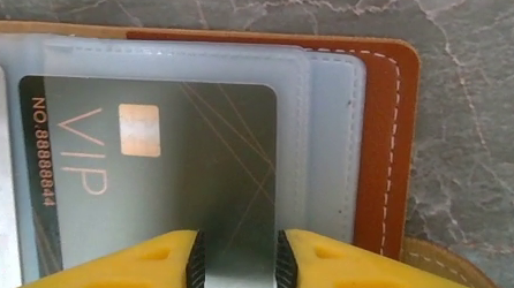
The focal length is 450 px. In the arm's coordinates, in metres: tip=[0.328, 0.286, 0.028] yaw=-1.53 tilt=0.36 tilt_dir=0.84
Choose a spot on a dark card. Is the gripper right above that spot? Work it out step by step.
Dark card: at (179, 153)
Where the gripper would land: (242, 249)
Error right in the picture ~ -0.012 m
Error up in the picture ~ 0.021 m
Picture right, in the arm's axes = (cos(yaw), sin(yaw)) = (cos(-1.53), sin(-1.53)) = (0.041, -0.999)
Picture up, in the arm's axes = (-sin(yaw), cos(yaw)) = (0.999, 0.041)
Move = error right * picture right + error up * picture up = -0.012 * (0.041, -0.999) + 0.021 * (0.999, 0.041) = (0.020, 0.013) m
Target = tip + move = (0.328, 0.286) + (0.020, 0.013) = (0.348, 0.299) m
Distance to move = sqrt(0.020**2 + 0.013**2) = 0.024 m
Lined up (within 0.02 m)? 0.024 >= 0.02, so no
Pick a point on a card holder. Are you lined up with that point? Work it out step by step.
Card holder: at (386, 142)
Where the gripper would land: (242, 249)
Error right in the picture ~ 0.027 m
Error up in the picture ~ 0.024 m
Picture right, in the arm's axes = (cos(yaw), sin(yaw)) = (cos(-1.53), sin(-1.53)) = (0.041, -0.999)
Picture up, in the arm's axes = (-sin(yaw), cos(yaw)) = (0.999, 0.041)
Move = error right * picture right + error up * picture up = 0.027 * (0.041, -0.999) + 0.024 * (0.999, 0.041) = (0.025, -0.026) m
Target = tip + move = (0.328, 0.286) + (0.025, -0.026) = (0.353, 0.260) m
Distance to move = sqrt(0.025**2 + (-0.026)**2) = 0.036 m
Lined up (within 0.02 m)? 0.036 >= 0.02, so no
